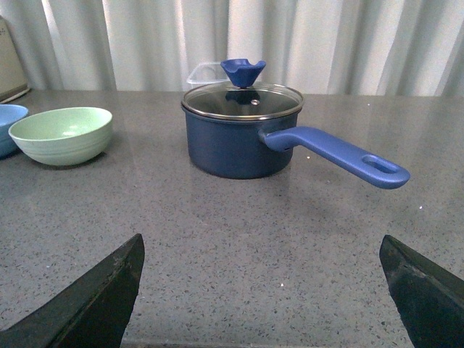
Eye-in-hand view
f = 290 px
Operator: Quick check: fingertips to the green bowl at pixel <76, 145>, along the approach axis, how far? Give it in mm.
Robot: ~279 millimetres
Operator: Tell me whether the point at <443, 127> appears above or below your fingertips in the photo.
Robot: above
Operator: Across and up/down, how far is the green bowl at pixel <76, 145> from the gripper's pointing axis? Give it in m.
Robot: 0.219 metres left / 0.086 metres down
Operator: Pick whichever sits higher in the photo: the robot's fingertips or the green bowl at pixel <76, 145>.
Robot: the green bowl at pixel <76, 145>
